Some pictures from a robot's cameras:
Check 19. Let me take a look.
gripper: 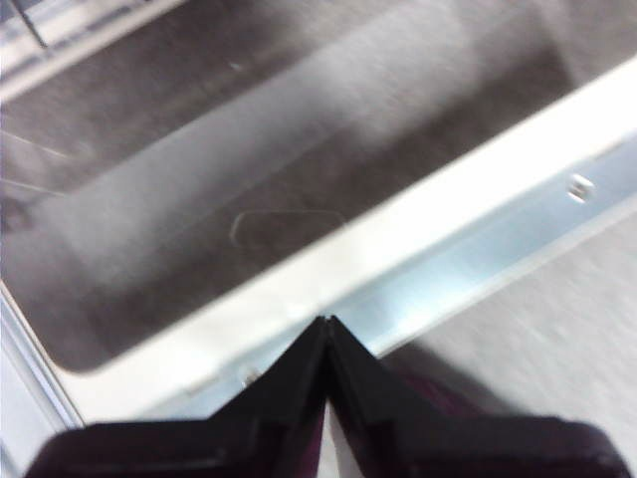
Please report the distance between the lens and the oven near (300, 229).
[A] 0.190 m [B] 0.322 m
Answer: A
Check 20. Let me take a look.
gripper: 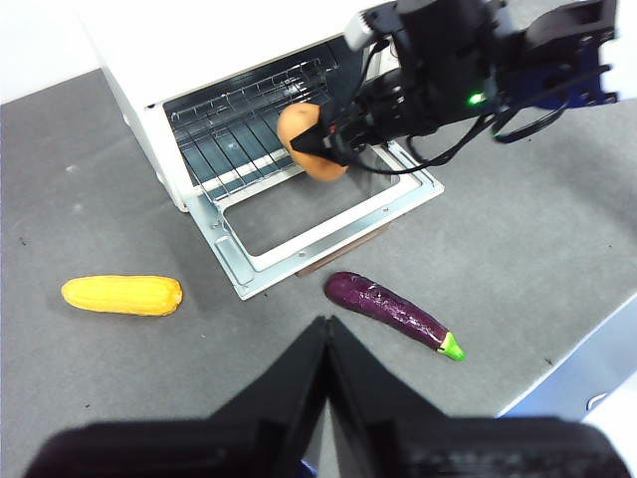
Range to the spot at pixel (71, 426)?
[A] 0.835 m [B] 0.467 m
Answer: B
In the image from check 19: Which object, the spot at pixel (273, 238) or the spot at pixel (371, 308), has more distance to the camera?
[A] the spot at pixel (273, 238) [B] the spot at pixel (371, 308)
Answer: A
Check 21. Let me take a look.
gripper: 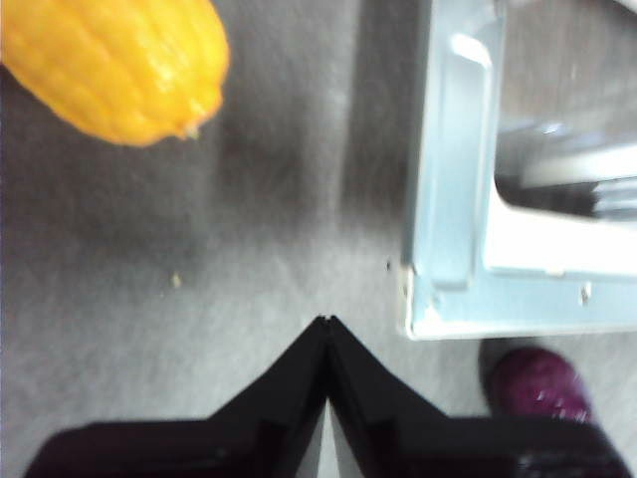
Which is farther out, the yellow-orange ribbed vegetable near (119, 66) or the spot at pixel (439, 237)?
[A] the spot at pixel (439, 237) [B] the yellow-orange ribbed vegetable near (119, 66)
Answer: A
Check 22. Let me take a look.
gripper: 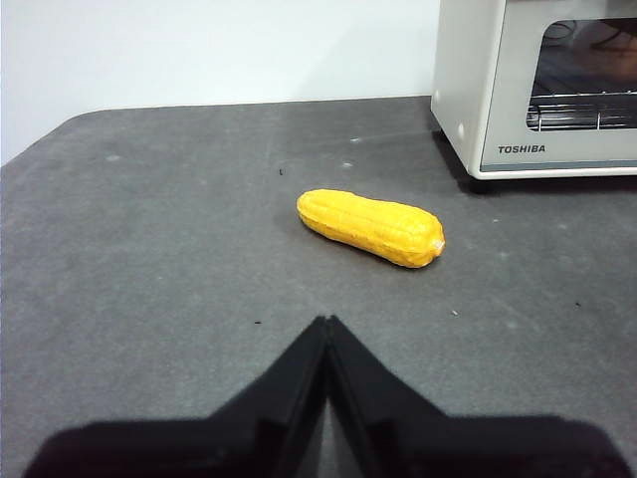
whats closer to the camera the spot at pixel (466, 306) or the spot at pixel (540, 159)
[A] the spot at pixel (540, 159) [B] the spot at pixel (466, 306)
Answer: B
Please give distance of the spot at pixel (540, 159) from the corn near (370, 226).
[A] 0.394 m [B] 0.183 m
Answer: B
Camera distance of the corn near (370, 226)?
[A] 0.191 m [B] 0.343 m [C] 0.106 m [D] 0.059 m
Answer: B
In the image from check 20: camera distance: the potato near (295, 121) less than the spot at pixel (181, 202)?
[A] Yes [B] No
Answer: A
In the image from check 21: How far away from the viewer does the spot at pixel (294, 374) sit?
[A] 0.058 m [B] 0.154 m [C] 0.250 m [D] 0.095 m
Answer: D
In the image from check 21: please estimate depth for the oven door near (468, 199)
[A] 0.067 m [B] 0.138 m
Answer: B
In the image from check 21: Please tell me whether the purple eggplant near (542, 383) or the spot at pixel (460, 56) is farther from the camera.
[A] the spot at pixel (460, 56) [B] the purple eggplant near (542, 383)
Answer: B
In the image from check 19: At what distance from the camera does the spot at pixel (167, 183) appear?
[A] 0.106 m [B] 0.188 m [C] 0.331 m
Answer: B
